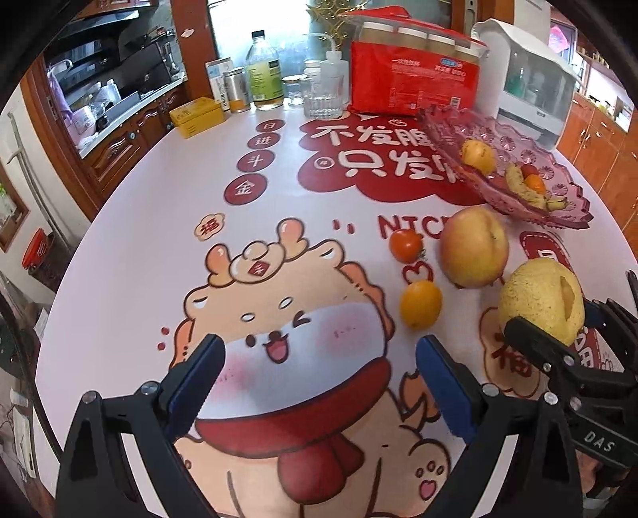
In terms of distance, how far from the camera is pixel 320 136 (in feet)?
1.145

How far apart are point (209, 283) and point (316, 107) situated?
1.225 feet

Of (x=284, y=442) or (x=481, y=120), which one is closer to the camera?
(x=284, y=442)

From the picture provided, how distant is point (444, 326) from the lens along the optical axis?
0.170m

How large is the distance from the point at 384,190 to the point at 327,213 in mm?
77

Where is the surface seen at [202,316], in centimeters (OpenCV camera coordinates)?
(-9.6, 3.8, 18.7)

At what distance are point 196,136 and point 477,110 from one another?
0.655 meters

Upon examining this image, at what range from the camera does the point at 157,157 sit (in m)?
0.383

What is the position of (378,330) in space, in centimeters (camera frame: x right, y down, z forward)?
(4.5, 4.5, 17.3)

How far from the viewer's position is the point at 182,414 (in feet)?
0.215

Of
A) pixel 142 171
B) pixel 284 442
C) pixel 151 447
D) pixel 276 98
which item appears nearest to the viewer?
pixel 151 447

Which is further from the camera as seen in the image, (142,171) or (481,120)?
(142,171)

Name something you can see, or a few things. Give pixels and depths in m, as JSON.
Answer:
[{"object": "bench", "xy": [140, 255], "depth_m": 0.232}]

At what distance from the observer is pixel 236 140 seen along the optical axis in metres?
0.369

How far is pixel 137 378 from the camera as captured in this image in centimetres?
15.4

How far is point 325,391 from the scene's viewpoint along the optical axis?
151 millimetres

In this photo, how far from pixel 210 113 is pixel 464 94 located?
53.7cm

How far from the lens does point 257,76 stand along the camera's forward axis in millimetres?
386
